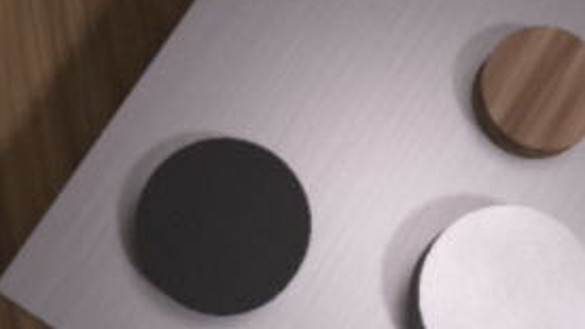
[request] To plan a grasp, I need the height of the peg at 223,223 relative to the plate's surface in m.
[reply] 0.015 m
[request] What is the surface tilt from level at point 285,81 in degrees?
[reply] 0 deg
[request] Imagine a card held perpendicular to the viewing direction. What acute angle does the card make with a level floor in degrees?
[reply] 11 deg
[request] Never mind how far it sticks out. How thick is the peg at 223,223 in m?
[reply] 0.050 m
